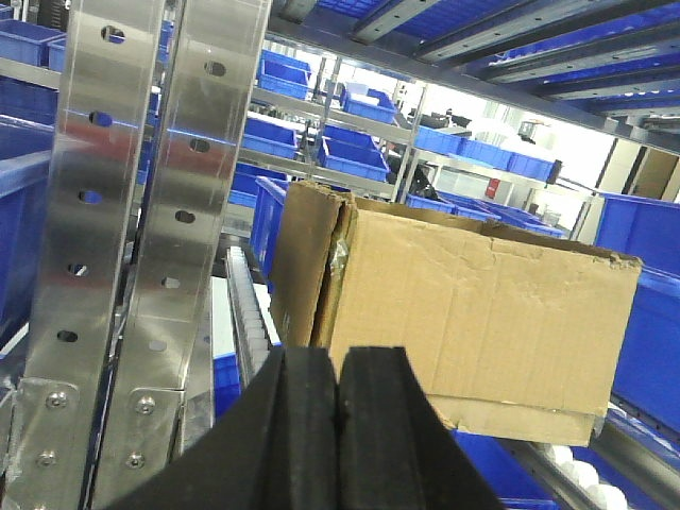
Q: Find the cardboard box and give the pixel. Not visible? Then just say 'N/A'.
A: [479, 318]
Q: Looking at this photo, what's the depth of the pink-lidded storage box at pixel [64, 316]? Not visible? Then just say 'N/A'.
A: N/A
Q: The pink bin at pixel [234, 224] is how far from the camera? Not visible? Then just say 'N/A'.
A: N/A
